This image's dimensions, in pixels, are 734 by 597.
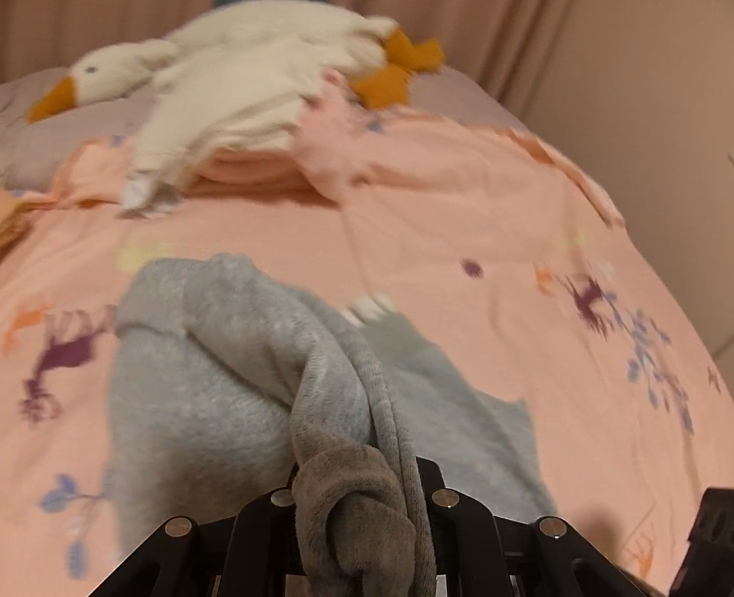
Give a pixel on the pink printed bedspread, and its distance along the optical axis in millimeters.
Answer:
(485, 224), 478 millimeters

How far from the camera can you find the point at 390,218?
1.401 feet

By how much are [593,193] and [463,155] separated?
338 mm

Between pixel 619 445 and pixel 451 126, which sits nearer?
pixel 619 445

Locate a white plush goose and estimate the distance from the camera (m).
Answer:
(257,65), 0.339 m

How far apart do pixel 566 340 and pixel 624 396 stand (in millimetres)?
104

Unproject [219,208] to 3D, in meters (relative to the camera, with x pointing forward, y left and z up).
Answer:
(0.381, 0.173, 0.110)

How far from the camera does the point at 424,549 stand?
0.196ft

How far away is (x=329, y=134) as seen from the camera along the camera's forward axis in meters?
0.354

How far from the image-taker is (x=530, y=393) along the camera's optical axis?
0.290 meters

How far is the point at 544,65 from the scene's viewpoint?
113.9 cm

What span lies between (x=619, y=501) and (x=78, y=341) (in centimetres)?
50.9

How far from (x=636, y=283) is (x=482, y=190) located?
34.0 centimetres

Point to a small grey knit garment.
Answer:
(200, 407)

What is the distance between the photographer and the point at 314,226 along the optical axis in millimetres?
389

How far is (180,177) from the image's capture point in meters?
0.345

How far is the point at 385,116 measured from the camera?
0.494m

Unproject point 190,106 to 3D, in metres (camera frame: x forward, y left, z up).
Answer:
(0.328, 0.201, 0.229)

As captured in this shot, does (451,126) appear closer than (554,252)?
No

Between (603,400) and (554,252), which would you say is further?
(554,252)
